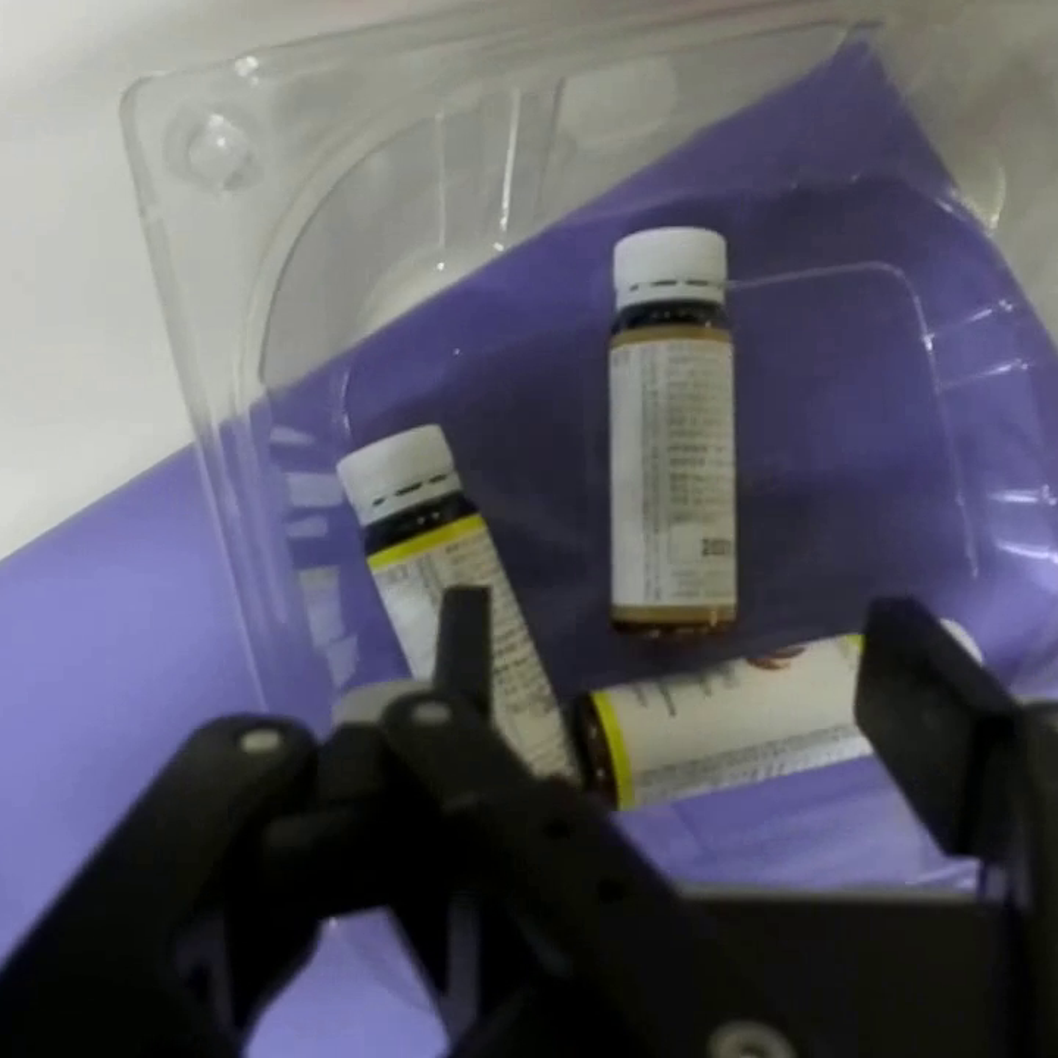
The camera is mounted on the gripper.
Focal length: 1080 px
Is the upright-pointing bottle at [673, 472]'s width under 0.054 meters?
Yes
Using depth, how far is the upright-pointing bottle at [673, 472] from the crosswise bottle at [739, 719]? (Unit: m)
~0.048 meters
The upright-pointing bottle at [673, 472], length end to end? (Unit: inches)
3.1 inches, roughly.
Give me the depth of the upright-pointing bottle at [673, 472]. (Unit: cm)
It's 20.2 centimeters away.
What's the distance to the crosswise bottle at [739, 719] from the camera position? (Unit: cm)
It's 20.3 centimeters away.
